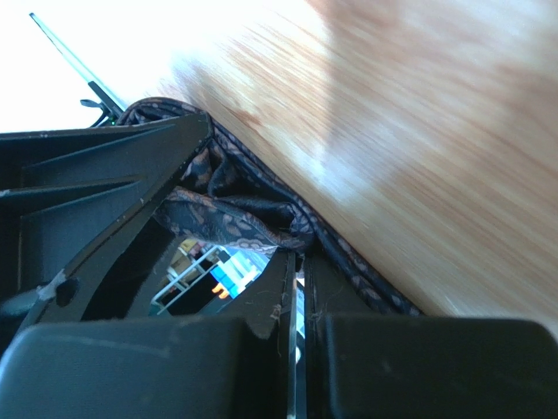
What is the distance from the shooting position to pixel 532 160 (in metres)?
0.04

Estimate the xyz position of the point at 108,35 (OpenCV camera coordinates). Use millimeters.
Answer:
(-95, -98, 216)

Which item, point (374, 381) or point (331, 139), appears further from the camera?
point (331, 139)

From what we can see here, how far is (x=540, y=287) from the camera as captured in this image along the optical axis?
0.06 metres

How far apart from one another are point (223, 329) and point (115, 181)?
122mm

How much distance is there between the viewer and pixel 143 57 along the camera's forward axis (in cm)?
18.3

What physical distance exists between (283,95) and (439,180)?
0.140ft

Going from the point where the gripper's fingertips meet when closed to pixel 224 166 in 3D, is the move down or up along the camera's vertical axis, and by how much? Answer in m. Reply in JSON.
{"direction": "up", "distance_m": 0.035}

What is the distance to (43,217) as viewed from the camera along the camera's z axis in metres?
0.14

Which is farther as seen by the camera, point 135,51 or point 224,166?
point 135,51

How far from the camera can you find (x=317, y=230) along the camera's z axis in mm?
131

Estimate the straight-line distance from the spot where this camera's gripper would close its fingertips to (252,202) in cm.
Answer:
2.8

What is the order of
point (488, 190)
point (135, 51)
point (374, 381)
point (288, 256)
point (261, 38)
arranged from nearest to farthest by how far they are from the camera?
1. point (374, 381)
2. point (488, 190)
3. point (261, 38)
4. point (288, 256)
5. point (135, 51)

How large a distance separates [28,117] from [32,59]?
4.24 inches

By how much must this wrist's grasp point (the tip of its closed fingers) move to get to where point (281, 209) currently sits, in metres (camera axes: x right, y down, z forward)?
(-0.009, -0.017, -0.007)

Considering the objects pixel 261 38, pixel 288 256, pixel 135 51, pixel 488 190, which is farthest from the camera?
pixel 135 51

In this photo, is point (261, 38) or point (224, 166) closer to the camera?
point (261, 38)

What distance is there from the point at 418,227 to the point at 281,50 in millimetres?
47

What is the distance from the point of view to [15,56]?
716 millimetres

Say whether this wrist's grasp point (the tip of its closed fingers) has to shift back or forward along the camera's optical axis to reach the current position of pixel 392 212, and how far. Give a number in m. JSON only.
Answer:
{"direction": "back", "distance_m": 0.065}

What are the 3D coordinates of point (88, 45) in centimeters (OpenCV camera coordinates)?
(-15.9, -13.8, 32.2)

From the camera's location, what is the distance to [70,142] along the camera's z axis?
0.15 m

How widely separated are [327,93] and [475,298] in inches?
2.16

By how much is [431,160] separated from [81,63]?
586mm

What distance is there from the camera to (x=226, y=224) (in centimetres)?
15.0

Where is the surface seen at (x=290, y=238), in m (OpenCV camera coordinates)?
(0.005, 0.010, 0.136)

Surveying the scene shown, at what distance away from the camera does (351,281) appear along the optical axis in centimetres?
11.9
